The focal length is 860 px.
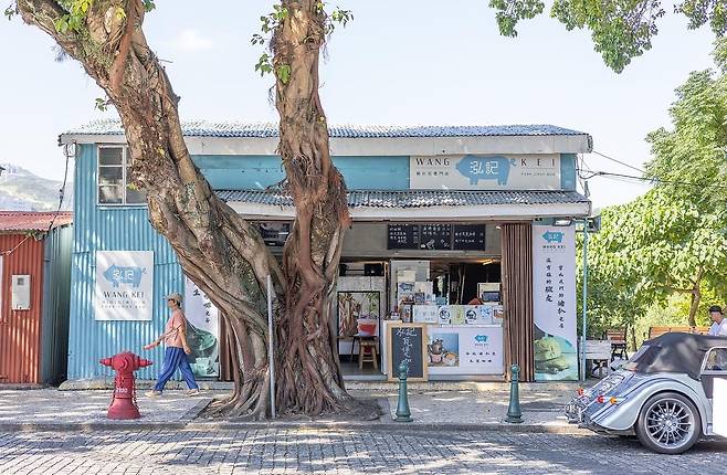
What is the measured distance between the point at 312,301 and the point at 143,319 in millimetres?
4700

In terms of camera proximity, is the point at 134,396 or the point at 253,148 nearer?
the point at 134,396

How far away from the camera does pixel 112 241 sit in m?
16.1

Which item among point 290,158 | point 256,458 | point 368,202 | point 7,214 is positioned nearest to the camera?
point 256,458

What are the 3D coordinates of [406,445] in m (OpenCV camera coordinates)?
(0.52, 2.55, 10.59)

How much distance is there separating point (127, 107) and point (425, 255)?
780 cm

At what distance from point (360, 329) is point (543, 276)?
4352mm

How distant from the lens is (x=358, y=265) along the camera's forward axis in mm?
18359

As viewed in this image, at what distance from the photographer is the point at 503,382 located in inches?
639

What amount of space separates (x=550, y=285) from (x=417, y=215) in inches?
121

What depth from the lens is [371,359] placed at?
1812 centimetres

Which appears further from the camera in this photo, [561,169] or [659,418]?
[561,169]

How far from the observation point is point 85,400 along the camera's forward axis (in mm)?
14414

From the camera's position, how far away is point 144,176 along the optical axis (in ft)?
37.7

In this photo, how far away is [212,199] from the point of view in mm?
12211

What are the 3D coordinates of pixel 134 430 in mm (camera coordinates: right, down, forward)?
(-3146, 2646, 11867)

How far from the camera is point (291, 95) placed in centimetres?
1165

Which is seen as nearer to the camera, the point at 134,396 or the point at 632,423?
the point at 632,423

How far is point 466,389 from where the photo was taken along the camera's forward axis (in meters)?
16.0

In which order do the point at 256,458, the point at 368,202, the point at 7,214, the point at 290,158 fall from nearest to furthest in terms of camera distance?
the point at 256,458 < the point at 290,158 < the point at 368,202 < the point at 7,214

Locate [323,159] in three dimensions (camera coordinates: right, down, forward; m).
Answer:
(-0.57, -1.09, 12.12)

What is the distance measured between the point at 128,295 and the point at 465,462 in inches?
346

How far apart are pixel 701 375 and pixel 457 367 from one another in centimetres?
673
